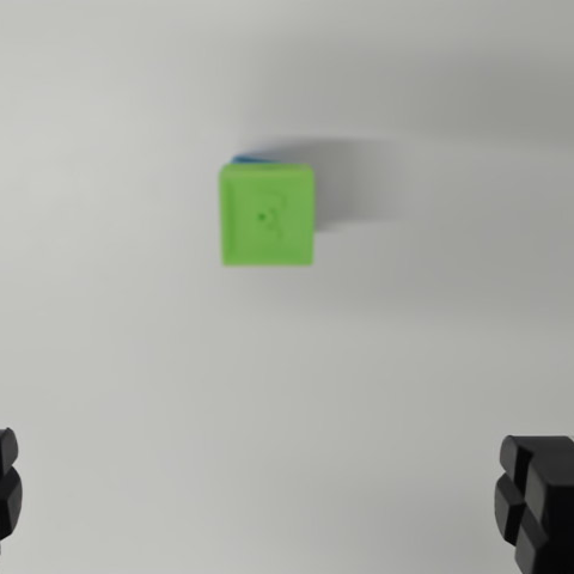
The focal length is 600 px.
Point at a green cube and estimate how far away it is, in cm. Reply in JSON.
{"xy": [266, 197], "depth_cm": 34.7}
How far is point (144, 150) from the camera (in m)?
0.442
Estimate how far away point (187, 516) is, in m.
0.530
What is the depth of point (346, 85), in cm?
42.8
